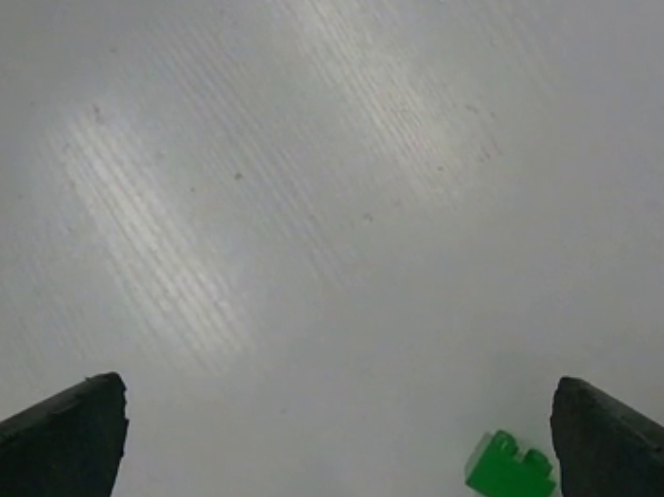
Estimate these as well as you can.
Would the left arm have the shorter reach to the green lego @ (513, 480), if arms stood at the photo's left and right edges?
No
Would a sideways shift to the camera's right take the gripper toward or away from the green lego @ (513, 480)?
Toward
